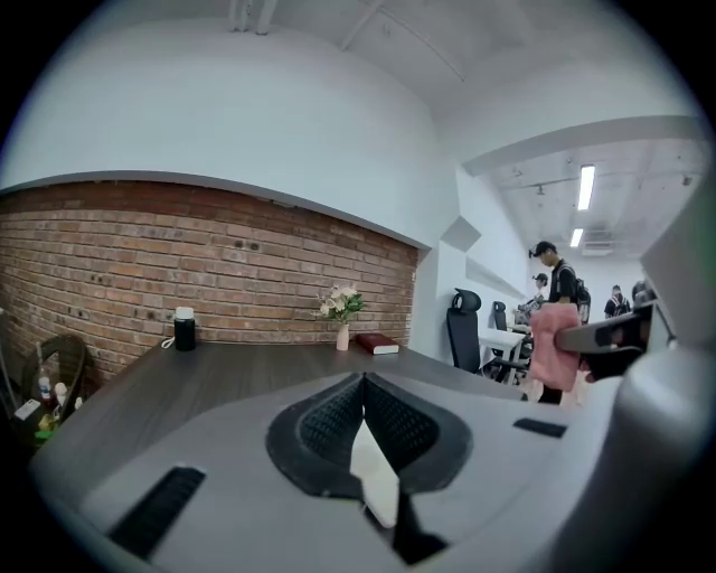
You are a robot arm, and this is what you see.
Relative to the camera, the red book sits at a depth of 81.3 centimetres.
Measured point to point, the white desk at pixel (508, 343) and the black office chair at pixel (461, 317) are 71.1 centimetres apart.
